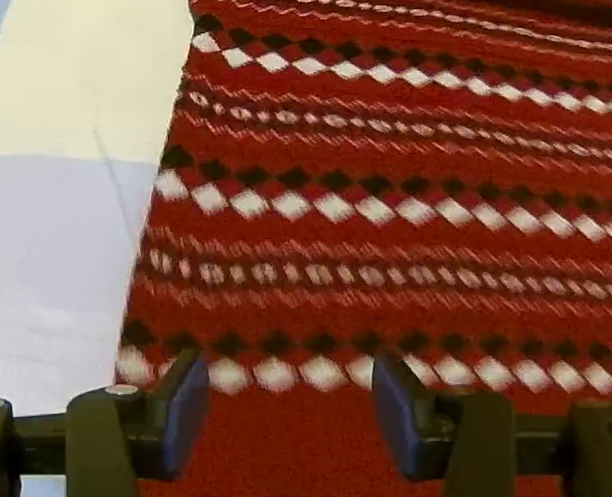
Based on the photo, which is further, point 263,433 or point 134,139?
point 134,139

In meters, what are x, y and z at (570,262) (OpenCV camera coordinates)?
(0.156, 0.010, 0.343)

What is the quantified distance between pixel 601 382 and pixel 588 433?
270mm

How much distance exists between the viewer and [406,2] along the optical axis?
1.315 ft

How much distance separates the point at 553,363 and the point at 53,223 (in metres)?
0.29

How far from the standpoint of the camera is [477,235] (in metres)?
0.34

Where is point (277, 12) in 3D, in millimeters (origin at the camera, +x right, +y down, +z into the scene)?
(-18, -155, 387)

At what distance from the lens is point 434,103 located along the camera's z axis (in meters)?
0.37

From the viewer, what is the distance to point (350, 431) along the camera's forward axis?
30.2 cm

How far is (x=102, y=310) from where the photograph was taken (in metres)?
0.32

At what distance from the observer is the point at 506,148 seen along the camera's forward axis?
0.36 m

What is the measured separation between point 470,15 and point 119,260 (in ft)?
0.94

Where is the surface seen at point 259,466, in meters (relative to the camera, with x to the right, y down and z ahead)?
(-0.022, 0.108, 0.293)

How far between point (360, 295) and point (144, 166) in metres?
0.14

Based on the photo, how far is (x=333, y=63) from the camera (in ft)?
1.23

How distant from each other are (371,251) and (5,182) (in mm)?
219

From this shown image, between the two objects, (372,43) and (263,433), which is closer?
(263,433)

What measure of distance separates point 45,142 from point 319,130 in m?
0.17

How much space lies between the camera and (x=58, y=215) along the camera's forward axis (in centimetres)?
33.5

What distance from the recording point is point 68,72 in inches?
14.52

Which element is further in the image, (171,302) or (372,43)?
(372,43)
